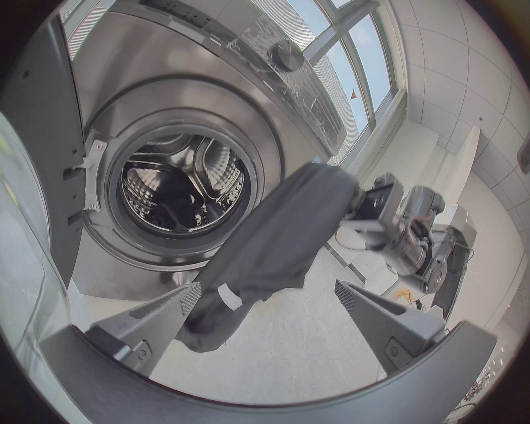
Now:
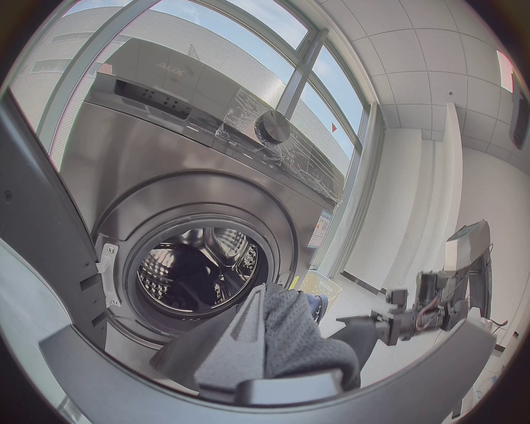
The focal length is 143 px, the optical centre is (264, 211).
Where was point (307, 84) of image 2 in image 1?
[339, 42]
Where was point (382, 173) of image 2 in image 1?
[386, 158]
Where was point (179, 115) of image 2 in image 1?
[197, 25]
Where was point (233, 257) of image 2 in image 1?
[219, 191]
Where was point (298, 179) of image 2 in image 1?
[300, 114]
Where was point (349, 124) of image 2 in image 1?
[370, 98]
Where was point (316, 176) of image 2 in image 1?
[318, 118]
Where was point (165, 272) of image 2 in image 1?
[150, 195]
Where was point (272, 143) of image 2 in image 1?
[281, 70]
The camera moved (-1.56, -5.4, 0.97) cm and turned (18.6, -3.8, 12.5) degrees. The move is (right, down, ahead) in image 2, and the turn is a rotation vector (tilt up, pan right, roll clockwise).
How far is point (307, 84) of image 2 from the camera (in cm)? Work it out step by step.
In image 1: (339, 42)
Lens distortion: too large to triangulate
Depth by eye ≈ 107.6 cm
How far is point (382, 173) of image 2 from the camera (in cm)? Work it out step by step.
In image 1: (386, 158)
Lens distortion: too large to triangulate
Depth by eye ≈ 195.4 cm
